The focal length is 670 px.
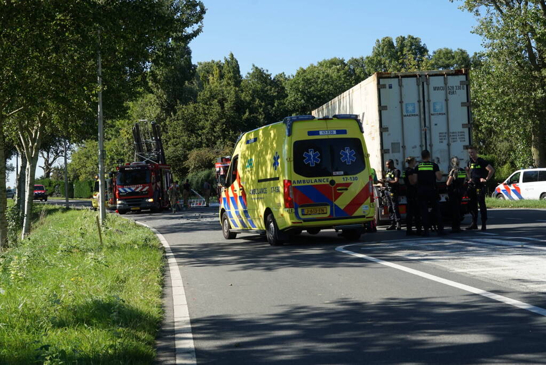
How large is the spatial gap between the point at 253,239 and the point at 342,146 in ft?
13.6

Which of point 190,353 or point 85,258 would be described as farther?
point 85,258

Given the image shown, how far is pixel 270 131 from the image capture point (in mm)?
14641

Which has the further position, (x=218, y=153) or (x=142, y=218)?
(x=218, y=153)

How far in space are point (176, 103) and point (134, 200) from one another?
29.2 metres

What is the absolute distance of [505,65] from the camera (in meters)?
35.0

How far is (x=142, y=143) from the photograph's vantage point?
49.1 metres

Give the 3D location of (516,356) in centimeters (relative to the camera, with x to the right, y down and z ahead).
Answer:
(179, 128, 492)

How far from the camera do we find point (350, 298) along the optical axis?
7.65 m

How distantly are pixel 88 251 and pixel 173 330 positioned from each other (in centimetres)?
802

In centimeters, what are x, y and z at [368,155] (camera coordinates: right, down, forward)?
(204, -57, 1436)

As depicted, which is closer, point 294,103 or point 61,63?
point 61,63

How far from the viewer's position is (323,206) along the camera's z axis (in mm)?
13961

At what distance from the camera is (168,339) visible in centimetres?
613

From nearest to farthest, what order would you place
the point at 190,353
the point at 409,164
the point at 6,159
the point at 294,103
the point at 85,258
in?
the point at 190,353 → the point at 85,258 → the point at 409,164 → the point at 6,159 → the point at 294,103

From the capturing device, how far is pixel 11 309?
7445 millimetres

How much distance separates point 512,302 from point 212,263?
6.18m

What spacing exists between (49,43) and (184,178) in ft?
148

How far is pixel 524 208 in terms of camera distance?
2577 centimetres

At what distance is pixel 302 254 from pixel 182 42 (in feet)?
38.3

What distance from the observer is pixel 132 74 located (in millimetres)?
24297

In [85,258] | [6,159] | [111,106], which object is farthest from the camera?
[6,159]

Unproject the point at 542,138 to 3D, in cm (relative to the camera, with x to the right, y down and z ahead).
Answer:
(1433, -235, 3553)
